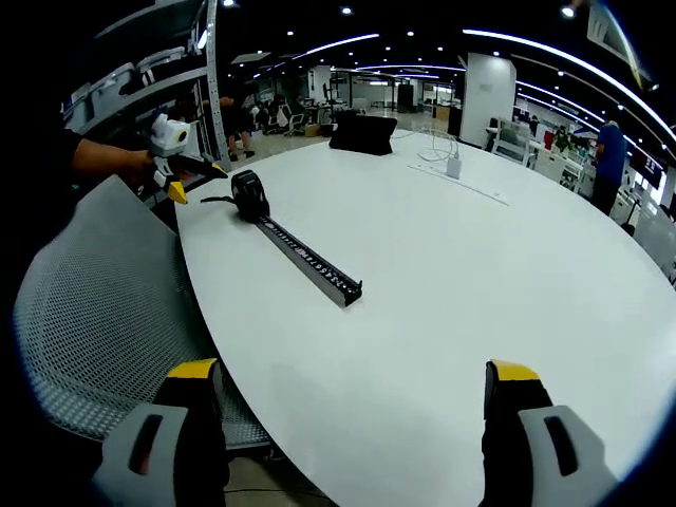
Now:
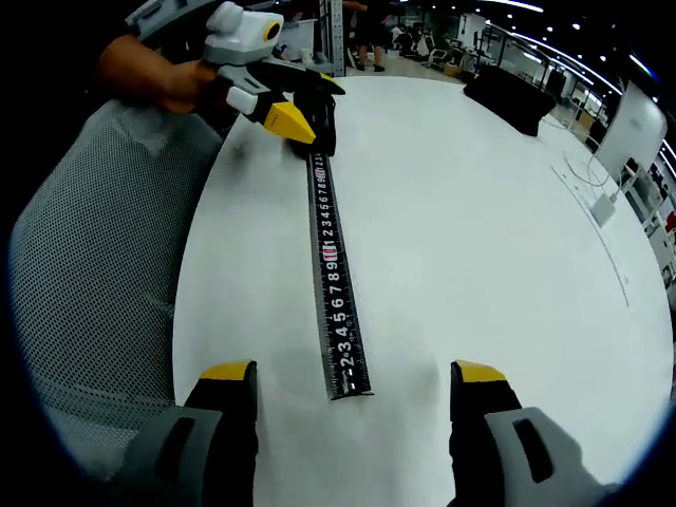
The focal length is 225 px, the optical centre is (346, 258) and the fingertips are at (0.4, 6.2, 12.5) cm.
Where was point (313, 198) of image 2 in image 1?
[281, 243]
